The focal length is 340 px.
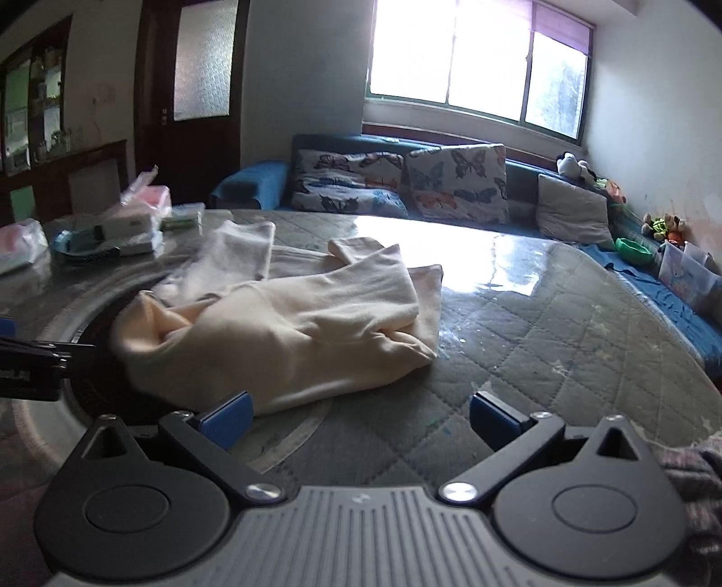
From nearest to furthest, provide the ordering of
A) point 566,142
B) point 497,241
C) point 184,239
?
point 184,239, point 497,241, point 566,142

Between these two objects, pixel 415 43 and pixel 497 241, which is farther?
pixel 415 43

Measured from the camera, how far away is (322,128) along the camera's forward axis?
1853mm

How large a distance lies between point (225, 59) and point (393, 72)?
135.2 centimetres

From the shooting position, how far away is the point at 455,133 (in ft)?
7.74

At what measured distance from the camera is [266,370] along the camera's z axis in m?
0.18

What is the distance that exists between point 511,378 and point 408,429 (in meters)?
0.10

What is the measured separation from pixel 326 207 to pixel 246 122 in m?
0.93

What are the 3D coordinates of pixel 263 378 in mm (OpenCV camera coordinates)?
(-55, 37, 176)

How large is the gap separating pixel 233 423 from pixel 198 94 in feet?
9.12

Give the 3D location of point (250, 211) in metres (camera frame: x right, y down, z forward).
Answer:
(-0.191, -0.168, 0.520)

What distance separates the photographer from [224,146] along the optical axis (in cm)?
203.8

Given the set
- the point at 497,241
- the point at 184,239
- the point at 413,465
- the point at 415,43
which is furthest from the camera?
the point at 415,43

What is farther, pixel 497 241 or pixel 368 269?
pixel 497 241

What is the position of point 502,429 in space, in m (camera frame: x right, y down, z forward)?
(0.045, 0.038, 0.098)

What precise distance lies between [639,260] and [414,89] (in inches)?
84.54

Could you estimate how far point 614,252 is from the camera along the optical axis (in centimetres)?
164.4

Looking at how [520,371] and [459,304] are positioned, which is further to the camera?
[459,304]

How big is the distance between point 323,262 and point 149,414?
249 mm

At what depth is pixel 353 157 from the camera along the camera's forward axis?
5.830 ft

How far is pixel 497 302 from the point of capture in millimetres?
331

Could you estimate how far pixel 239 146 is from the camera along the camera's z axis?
6.200 ft

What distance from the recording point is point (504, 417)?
98 mm
